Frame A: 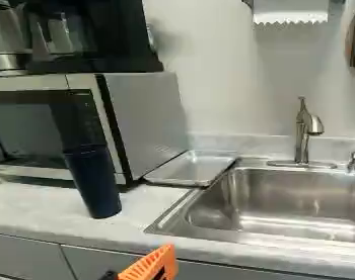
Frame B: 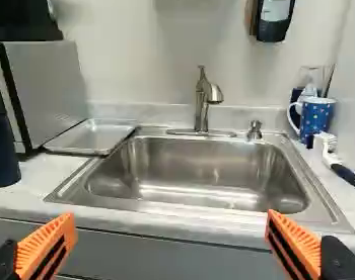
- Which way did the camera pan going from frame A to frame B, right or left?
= right
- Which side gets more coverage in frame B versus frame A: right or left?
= right
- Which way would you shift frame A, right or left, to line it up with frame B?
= left
